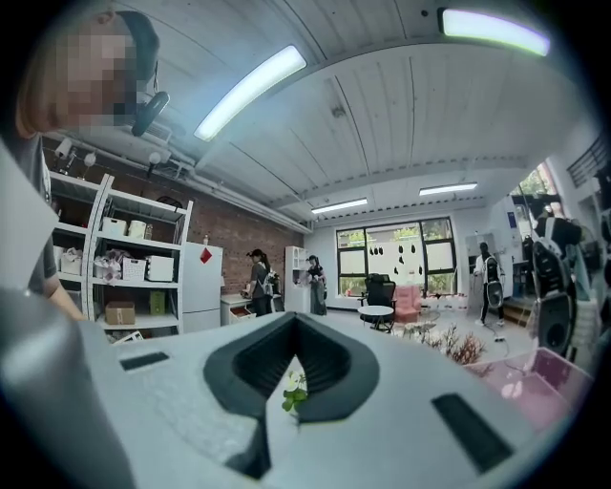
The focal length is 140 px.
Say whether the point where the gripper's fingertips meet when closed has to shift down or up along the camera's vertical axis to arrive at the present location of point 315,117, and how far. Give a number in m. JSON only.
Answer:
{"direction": "up", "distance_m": 1.510}

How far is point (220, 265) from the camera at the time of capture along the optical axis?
186.8 cm

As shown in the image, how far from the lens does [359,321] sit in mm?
3028

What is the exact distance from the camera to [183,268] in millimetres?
1431

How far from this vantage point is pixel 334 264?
14.628 feet

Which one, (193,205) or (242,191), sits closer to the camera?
(193,205)

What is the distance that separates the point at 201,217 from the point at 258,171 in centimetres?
128.0

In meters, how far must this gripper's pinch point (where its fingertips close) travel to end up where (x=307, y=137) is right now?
2.119

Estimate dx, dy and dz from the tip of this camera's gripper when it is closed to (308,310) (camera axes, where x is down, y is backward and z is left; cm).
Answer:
(178.3, -364.5, -26.3)

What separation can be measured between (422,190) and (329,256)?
3.134 metres

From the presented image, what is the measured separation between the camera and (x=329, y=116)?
4.346 feet

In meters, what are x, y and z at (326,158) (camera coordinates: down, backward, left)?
(-1.329, -2.014, -0.409)

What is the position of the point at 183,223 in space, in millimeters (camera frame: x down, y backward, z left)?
(-324, -1850, 1768)

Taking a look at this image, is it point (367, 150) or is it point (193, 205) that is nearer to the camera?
point (367, 150)

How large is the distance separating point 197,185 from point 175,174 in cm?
39.2

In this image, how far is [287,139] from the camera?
5.535 ft

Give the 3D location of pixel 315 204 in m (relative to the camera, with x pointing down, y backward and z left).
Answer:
(-1.030, -3.689, -0.418)

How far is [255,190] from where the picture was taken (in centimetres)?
297.1

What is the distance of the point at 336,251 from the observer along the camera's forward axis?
453.2 cm

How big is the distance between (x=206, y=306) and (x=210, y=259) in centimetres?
62.6

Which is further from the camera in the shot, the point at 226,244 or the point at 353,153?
the point at 226,244

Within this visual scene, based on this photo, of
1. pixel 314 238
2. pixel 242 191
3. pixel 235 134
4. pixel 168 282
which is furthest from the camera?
pixel 314 238

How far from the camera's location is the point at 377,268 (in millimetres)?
3975

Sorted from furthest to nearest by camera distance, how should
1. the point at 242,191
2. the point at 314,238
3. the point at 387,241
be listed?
the point at 314,238 → the point at 387,241 → the point at 242,191

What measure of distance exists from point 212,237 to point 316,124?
241.8cm

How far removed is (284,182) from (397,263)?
12.276 feet

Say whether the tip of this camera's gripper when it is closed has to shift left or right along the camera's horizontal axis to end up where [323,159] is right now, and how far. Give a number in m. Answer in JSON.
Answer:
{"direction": "right", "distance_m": 0.376}
